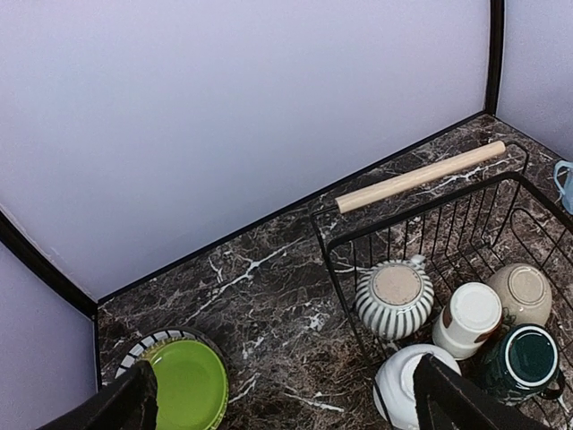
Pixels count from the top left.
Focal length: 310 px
- If the camera swivels sideways, in which direction, left or right, does the green plate seen at (x=188, y=367) get centred before it is lost?
- Left
- If the cup is the target, which direction of camera turn would worsen the aim, right or left?
- Left
- Seen from the camera, to align the gripper with the cup, should I move the gripper right or left?
- Right
- Which way should the green plate seen at (x=188, y=367) slide to reach the farther side edge of the photo, left or right?
- Right
- Which vertical edge of the picture, right or left, is furthest from the beige bowl seen at (x=520, y=284)?
- Left
